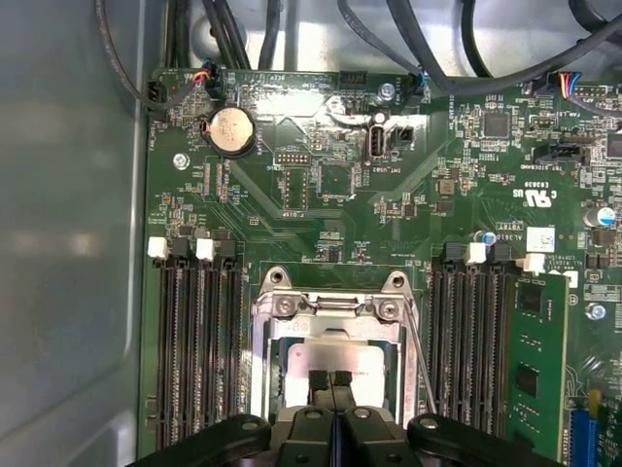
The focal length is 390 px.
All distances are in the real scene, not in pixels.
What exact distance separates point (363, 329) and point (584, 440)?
111 mm

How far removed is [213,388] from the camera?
17.6 centimetres

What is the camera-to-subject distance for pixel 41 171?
11.2 centimetres

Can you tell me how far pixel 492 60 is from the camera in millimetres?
191

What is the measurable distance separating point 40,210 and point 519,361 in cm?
18.7

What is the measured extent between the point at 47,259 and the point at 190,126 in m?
0.09

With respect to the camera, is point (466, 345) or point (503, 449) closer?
point (503, 449)

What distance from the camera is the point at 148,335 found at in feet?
0.58

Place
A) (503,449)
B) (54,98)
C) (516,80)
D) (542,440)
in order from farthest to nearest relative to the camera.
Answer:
(516,80)
(542,440)
(54,98)
(503,449)

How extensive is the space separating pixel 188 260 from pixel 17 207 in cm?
7.2

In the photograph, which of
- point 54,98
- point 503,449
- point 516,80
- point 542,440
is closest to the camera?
point 503,449

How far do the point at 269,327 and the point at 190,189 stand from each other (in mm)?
74

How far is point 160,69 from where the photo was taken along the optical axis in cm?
18.0

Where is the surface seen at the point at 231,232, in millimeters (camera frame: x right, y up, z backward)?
(-36, 3, -179)

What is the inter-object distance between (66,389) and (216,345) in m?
0.06

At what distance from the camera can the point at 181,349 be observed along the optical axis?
17.7 centimetres

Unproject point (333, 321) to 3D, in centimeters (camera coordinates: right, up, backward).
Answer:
(1.1, -3.7, -17.1)

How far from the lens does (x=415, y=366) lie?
0.18 meters

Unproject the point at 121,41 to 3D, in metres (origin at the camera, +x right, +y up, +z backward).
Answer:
(-0.077, 0.081, -0.157)

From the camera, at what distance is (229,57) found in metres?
0.19

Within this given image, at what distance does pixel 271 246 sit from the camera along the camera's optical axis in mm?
179
